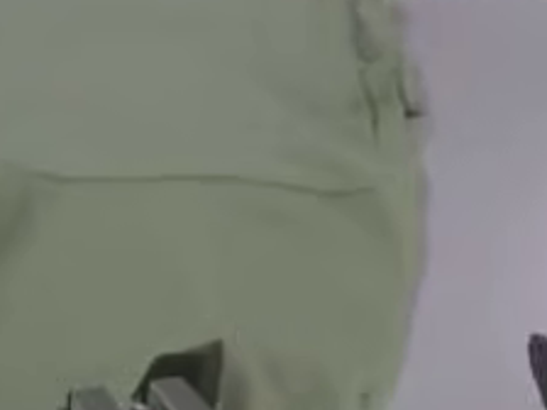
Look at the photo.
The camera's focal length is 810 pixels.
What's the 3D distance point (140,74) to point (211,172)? 0.101 m
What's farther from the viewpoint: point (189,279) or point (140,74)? Point (140,74)
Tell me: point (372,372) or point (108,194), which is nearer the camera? Point (372,372)
